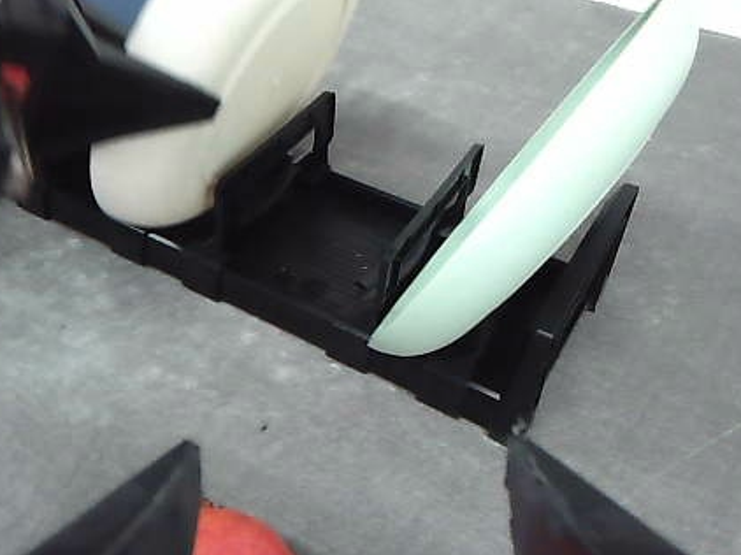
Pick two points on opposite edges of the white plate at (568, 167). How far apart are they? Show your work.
Physical span ≈ 15.8 cm
Edge pixels: (409, 353), (691, 21)
Apparent span = √((691 − 409)² + (353 − 21)²) = 436 px
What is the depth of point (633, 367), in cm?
40.4
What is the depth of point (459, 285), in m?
0.276
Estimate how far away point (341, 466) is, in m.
0.356
